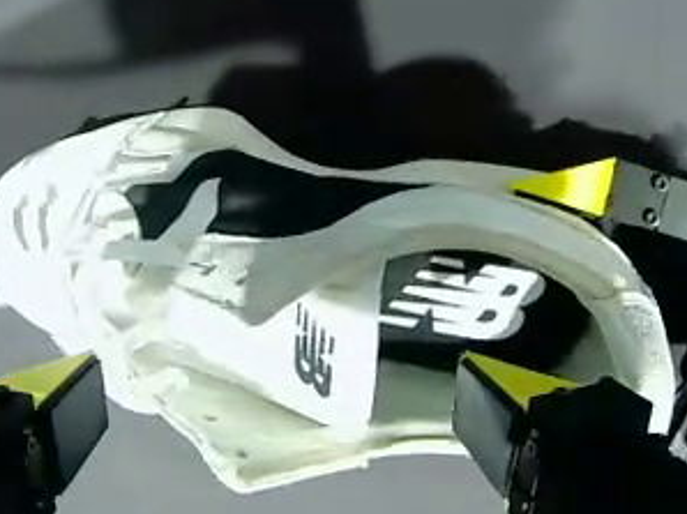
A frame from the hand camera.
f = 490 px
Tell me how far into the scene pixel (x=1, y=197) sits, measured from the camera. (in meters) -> about 0.182 m
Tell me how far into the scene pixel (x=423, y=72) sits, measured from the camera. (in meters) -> about 0.192 m
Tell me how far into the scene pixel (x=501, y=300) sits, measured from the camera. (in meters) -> about 0.175 m
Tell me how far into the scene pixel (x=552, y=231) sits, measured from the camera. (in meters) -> about 0.121 m
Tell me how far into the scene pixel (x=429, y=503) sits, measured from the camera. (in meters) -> about 0.269 m
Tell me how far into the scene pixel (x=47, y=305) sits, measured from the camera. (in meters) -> about 0.182 m
